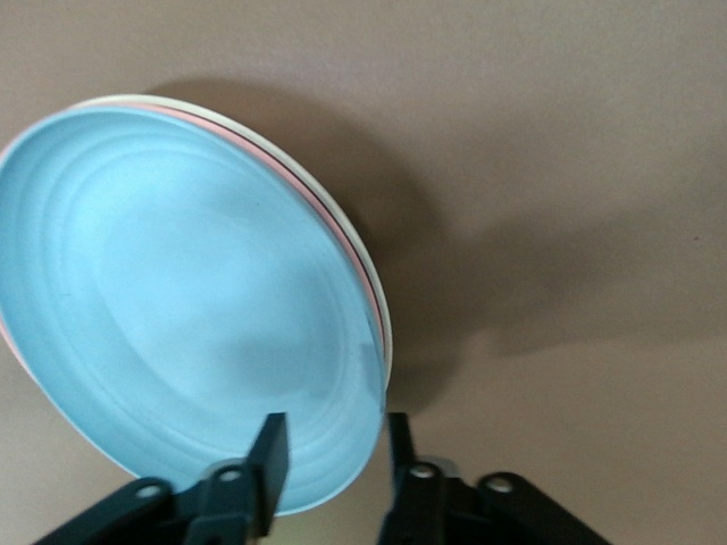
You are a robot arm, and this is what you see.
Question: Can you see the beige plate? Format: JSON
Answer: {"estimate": true}

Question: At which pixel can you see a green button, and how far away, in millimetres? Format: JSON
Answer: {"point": null, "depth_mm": null}

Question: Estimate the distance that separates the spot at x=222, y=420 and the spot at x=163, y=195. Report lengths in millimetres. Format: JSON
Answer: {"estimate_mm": 121}

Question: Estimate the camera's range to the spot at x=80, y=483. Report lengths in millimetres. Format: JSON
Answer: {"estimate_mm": 325}

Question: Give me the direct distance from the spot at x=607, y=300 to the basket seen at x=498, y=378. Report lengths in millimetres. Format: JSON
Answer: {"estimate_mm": null}

